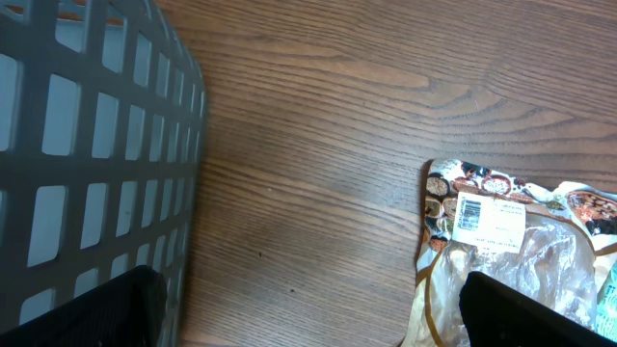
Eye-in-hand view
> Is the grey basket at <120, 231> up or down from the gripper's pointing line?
down
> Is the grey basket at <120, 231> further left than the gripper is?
yes
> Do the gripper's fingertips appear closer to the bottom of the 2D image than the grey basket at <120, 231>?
yes
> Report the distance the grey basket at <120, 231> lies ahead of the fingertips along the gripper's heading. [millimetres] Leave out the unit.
57
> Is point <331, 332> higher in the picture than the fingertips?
no
